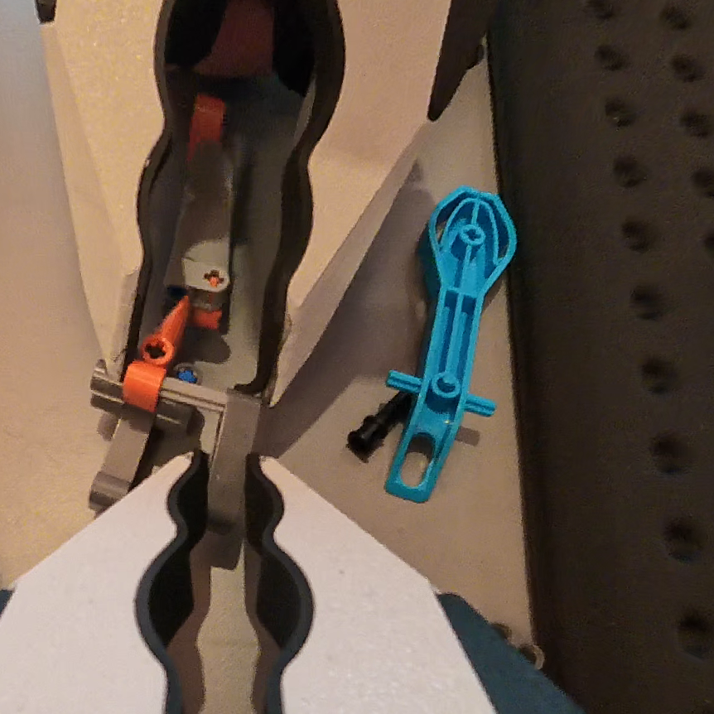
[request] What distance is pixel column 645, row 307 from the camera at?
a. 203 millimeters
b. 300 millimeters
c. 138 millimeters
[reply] a
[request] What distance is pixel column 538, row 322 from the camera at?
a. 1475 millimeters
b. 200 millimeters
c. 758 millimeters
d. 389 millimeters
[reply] b
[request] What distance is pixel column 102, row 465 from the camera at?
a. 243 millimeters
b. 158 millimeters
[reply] b
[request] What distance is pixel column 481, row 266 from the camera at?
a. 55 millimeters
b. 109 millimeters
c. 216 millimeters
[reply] c
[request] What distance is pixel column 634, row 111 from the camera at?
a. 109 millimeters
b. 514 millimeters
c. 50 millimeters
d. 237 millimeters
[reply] d
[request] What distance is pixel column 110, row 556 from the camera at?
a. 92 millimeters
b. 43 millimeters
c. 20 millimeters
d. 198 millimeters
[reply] a
